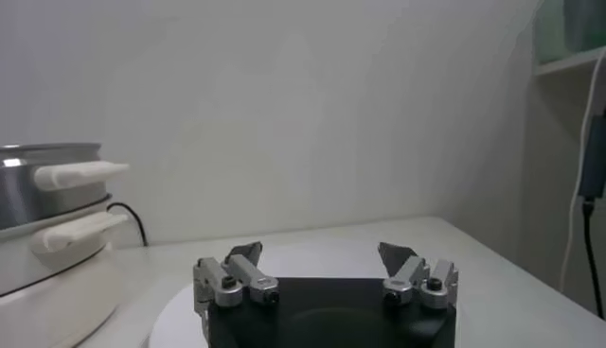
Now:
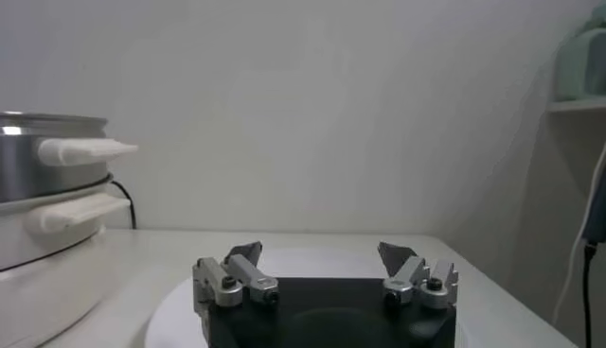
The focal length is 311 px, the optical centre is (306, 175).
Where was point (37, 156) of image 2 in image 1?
[34, 183]
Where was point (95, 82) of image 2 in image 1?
[91, 113]
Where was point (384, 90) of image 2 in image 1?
[366, 79]
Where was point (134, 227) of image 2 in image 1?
[145, 244]
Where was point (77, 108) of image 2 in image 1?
[78, 139]
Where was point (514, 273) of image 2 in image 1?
[524, 243]
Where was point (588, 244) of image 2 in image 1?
[585, 201]
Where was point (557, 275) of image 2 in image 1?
[568, 239]
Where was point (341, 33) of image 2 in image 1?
[315, 31]
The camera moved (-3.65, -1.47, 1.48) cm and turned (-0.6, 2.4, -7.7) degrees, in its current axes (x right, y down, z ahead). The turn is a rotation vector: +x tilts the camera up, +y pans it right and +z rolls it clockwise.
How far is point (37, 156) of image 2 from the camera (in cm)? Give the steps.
In image 1: (34, 183)
Lens distortion: small
With the camera's turn undone = (34, 183) rotated by (0.6, -2.4, 7.7) degrees = (12, 141)
Disparity in x = 12 − 37 = -25 px
Pixels from centre = 12 − 306 = -294 px
Depth = (focal length × move right − pixels from centre × move ahead) ÷ disparity = (311 × (-3.65) − (-294) × 1.48) ÷ (-25) = (-1135.15 − (-435.12)) ÷ (-25) = -700.03 ÷ (-25) = 28.0 cm
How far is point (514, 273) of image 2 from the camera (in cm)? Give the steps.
In image 1: (524, 243)
Lens distortion: small
With the camera's turn undone = (524, 243) rotated by (0.6, -2.4, 7.7) degrees = (494, 265)
Disparity in x = 494 − 514 = -20 px
Pixels from centre = 494 − 306 = 188 px
Depth = (focal length × move right − pixels from centre × move ahead) ÷ disparity = (311 × (-3.65) − 188 × 1.48) ÷ (-20) = (-1135.15 − 278.24) ÷ (-20) = -1413.39 ÷ (-20) = 70.7 cm
